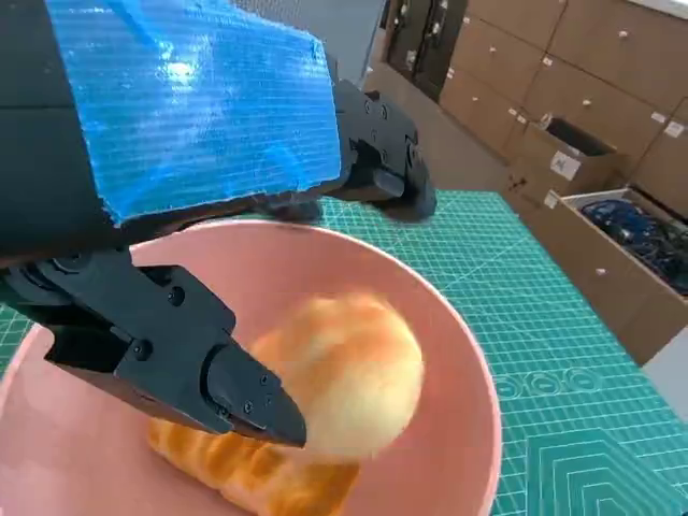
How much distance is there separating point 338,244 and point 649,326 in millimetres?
1298

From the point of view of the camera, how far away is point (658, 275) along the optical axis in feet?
4.011

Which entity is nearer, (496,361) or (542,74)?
(496,361)

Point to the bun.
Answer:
(349, 371)

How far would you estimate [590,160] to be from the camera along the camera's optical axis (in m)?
1.474

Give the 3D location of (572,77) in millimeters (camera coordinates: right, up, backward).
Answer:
(883, 702, -1603)

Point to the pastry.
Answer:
(242, 477)

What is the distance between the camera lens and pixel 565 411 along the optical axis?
0.976 ft

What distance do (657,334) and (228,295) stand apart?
1.331m

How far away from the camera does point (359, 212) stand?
448mm

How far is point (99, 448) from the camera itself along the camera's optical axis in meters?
0.172

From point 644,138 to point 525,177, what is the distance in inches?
15.77

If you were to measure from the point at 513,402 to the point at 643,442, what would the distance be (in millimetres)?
90

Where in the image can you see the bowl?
(464, 371)

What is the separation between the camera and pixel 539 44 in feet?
5.581

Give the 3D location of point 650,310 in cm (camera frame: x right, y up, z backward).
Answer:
(87.1, -14.0, -117.8)

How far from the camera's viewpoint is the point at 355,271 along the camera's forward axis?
0.243 metres

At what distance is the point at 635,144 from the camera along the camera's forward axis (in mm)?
1459

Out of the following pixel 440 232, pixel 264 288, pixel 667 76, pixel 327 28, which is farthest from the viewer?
pixel 667 76
